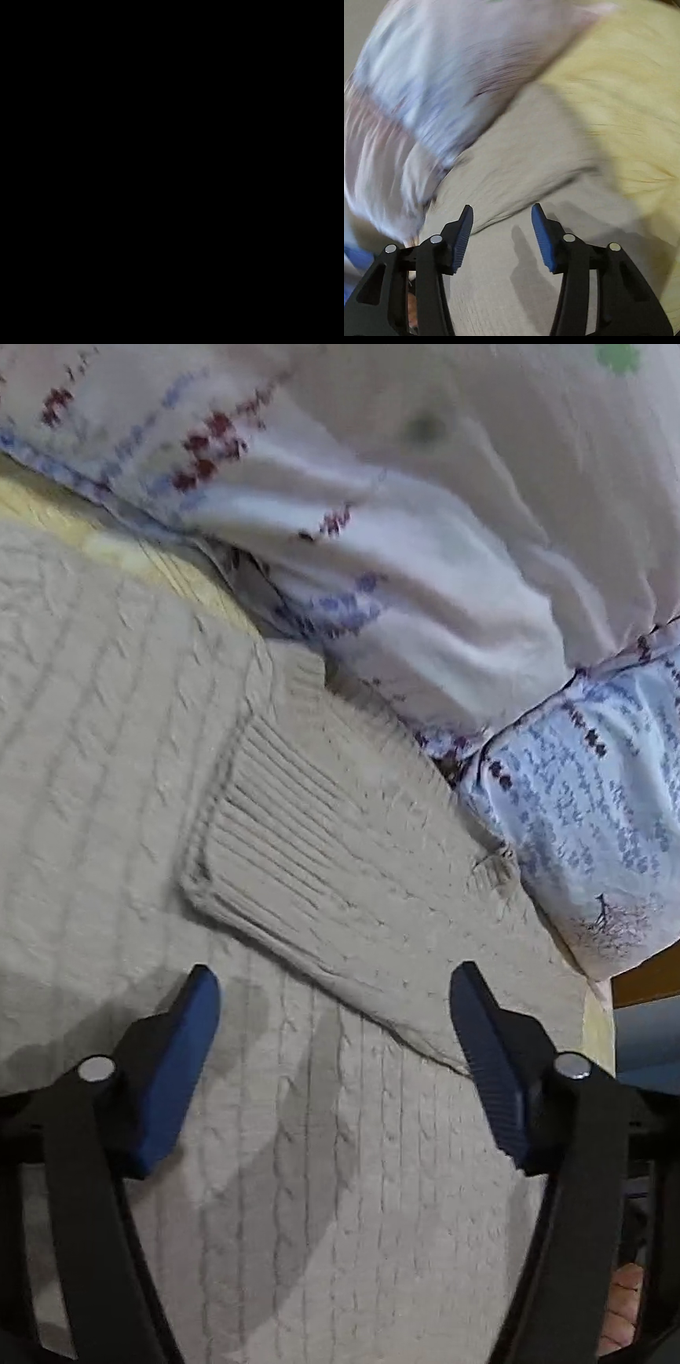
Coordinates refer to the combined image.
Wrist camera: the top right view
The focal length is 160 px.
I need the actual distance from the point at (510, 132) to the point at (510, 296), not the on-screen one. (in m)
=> Roughly 0.186 meters.
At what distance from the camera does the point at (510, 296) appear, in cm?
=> Roughly 11.5 centimeters.
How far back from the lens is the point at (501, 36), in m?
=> Roughly 0.147 meters.
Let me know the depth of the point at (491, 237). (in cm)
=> Roughly 16.6 centimeters.
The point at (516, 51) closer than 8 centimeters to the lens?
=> No.
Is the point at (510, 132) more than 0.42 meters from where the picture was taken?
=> No.
